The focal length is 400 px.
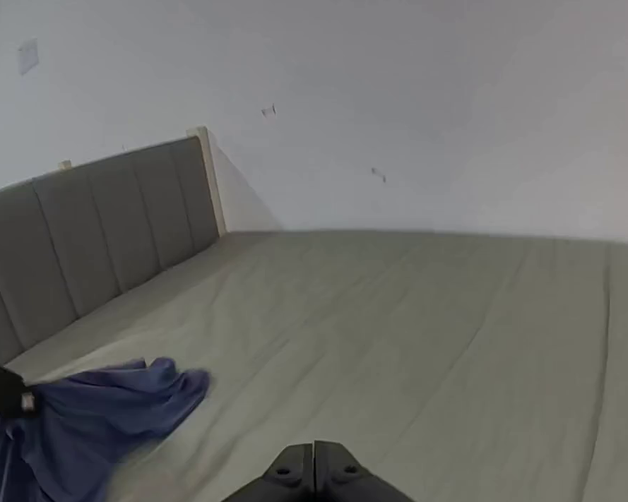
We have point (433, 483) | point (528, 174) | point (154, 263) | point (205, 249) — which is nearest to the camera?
point (433, 483)

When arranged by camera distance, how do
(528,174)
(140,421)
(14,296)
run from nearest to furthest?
(140,421)
(14,296)
(528,174)

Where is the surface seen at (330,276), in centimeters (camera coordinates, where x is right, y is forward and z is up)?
(3.7, 90.6, -5.7)

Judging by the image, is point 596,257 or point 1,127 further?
point 1,127

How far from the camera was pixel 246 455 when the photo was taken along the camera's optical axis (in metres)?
0.43

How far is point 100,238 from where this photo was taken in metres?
0.94

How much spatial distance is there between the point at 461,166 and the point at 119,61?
132.4 centimetres

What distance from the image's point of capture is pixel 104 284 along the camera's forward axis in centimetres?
95.0

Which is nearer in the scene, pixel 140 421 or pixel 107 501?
pixel 107 501

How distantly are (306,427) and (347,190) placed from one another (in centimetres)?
84.7

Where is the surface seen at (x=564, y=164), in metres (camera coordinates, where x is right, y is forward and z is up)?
(0.657, 0.914, 0.237)

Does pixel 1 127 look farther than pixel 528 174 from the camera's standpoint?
Yes

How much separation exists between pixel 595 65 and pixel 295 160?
908 mm

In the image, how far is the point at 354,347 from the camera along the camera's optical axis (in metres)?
0.62

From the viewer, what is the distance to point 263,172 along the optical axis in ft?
4.27

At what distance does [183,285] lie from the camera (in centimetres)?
98.3

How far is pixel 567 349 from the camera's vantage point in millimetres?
527

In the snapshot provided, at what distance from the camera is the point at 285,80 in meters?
1.16

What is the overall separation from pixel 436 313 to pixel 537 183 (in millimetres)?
553

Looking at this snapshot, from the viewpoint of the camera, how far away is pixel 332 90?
1.11m

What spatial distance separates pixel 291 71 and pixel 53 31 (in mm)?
1292

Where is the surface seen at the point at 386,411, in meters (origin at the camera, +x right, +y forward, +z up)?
(0.092, 0.474, -0.203)

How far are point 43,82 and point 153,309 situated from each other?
1551mm
